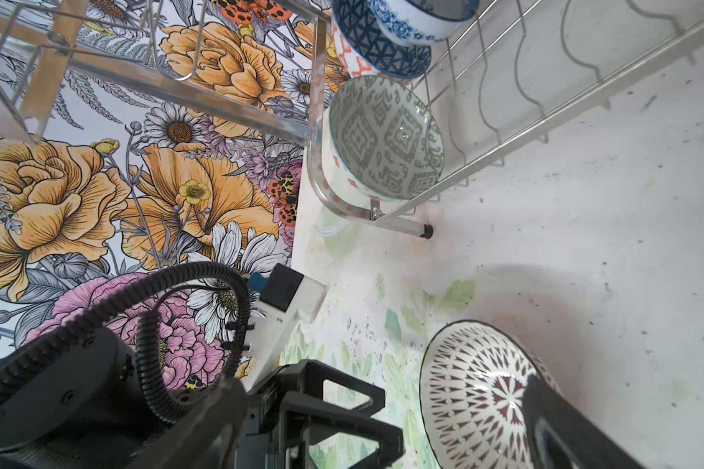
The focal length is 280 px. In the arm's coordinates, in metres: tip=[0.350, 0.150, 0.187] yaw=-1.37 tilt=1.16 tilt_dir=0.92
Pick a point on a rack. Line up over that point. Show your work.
Rack: at (314, 133)
Spot straight below the gripper: (596, 356)
Gap right in the image ≈ -0.150 m
Gap up in the image ≈ 0.191 m
Image right, in the arm's axes = (cos(yaw), sin(yaw)) = (cos(-1.37), sin(-1.37)) = (0.199, -0.980)
Image up, in the arm's axes = (-sin(yaw), cos(yaw)) = (0.980, 0.199)
Move = gap right × image right + gap up × image up = -0.150 × (0.199, -0.980) + 0.191 × (0.980, 0.199) = (0.157, 0.185) m
Target = tip + move = (0.350, 0.150) + (0.157, 0.185) = (0.507, 0.335) m
Distance to move = √(0.157² + 0.185²) = 0.243 m
Lined up already (within 0.02 m)? 0.243 ≥ 0.02, so no
